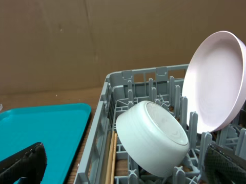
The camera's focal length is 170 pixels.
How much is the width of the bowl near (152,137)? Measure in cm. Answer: 10.1 cm
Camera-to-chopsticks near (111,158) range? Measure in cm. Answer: 29.2 cm
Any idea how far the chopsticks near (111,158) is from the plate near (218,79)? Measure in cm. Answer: 24.0 cm
